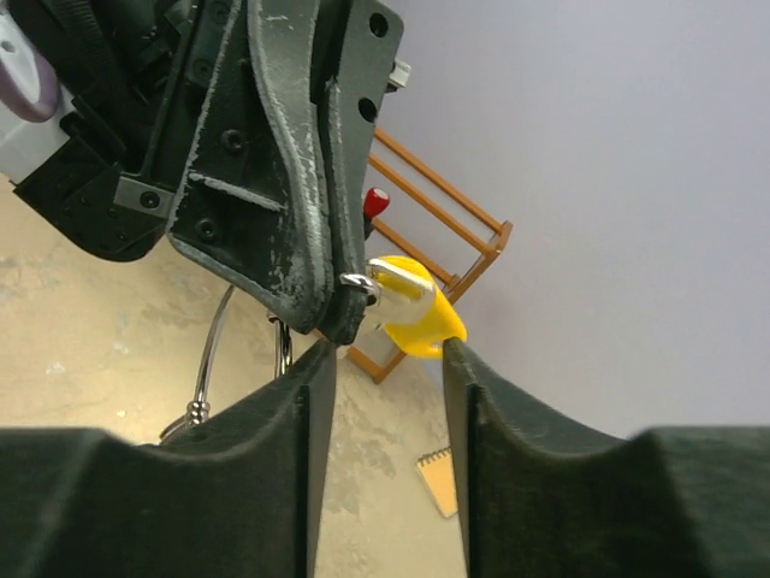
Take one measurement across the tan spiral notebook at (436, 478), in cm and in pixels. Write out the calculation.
True size ≈ 8.6 cm
Edge pixels: (433, 453), (441, 515)
Apparent size = √((441 − 433)² + (515 − 453)²) = 63 px
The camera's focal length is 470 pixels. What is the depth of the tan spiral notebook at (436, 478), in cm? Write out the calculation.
Distance = focal length × true size ÷ apparent size = 470 × 8.6 ÷ 63 = 64.2 cm
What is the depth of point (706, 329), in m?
0.58
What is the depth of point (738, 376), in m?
0.56
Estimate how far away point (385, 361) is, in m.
0.77
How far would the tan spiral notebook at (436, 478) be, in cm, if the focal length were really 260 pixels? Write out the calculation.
Distance = focal length × true size ÷ apparent size = 260 × 8.6 ÷ 63 = 35.5 cm
